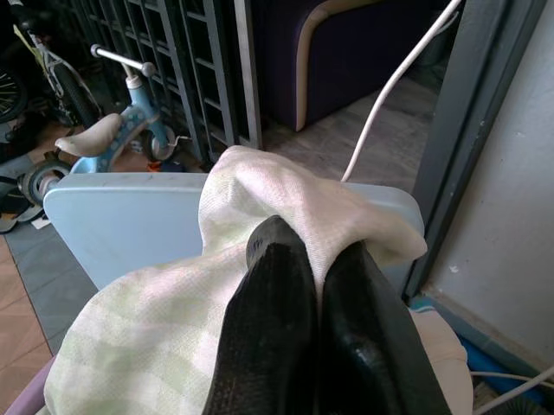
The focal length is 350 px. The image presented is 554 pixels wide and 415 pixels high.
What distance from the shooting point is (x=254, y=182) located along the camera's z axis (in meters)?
0.097

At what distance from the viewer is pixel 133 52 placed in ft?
4.509

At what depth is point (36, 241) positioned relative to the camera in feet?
3.798

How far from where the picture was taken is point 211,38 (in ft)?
3.276

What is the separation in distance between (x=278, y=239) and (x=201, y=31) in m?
1.151

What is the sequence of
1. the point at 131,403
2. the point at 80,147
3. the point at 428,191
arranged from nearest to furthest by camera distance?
the point at 131,403
the point at 428,191
the point at 80,147

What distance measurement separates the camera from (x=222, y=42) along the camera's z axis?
100.2 centimetres

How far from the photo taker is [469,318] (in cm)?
81.5

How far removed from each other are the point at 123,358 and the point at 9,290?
3.915 ft

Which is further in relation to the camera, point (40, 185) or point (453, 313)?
point (40, 185)

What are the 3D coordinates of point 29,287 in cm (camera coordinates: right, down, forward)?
(-72.8, 25.0, 102.5)

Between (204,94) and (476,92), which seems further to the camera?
(204,94)

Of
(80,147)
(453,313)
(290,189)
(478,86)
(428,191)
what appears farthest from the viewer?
(80,147)

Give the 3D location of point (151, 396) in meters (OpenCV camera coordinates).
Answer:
(-0.038, 0.059, 0.106)

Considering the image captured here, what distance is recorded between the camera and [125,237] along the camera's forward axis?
0.345 m

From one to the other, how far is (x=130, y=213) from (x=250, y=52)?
2.981ft

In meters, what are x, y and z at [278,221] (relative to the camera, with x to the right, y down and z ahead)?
(0.000, 0.004, 0.076)

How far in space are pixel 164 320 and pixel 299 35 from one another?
123.7 centimetres

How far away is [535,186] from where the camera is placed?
57.3cm

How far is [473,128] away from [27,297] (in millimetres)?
1189

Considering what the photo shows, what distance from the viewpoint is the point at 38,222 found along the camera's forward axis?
1.221m

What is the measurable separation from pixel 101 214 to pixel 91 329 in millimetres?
245

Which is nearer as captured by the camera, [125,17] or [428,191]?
[428,191]
